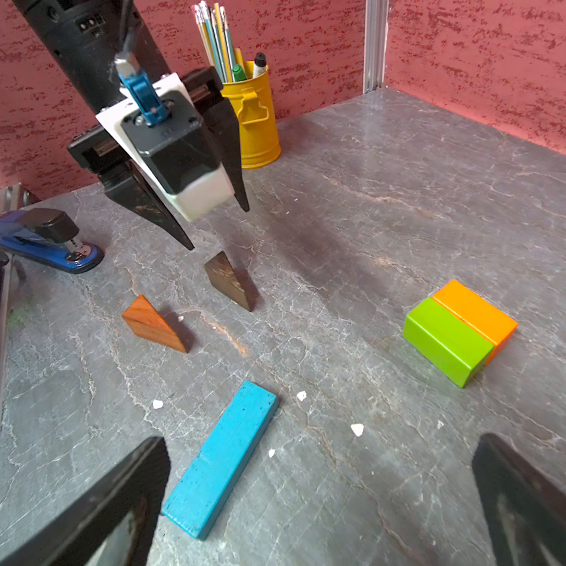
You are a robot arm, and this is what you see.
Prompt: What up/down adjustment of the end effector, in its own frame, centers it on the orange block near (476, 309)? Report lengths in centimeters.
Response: down by 4.9 centimetres

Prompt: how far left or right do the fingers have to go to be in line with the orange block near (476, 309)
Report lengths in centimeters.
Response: right by 12.8 centimetres

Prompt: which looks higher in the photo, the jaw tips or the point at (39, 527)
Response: the jaw tips

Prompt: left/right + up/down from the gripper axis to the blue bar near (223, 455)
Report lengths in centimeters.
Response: left by 6.3 centimetres, then down by 10.6 centimetres

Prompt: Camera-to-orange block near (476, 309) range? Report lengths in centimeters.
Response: 25.8 centimetres

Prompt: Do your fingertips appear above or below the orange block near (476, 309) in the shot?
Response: below

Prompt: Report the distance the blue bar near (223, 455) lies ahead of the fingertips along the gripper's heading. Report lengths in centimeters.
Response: 7.7 centimetres

